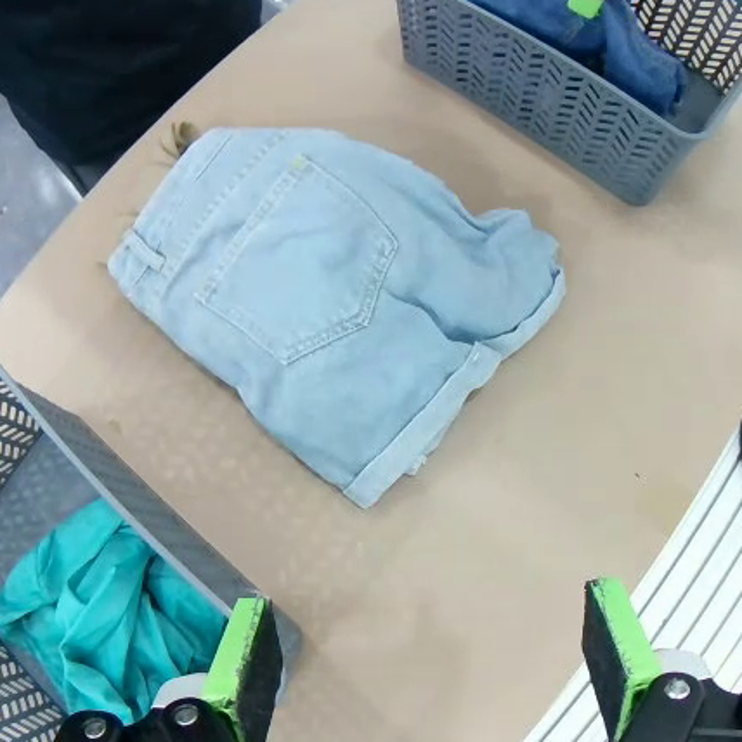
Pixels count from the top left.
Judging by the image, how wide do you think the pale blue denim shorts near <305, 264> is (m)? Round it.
0.21 meters
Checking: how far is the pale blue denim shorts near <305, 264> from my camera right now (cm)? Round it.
42 centimeters
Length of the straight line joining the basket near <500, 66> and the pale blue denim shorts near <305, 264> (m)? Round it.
0.24 meters
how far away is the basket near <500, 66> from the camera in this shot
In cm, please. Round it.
46 centimeters
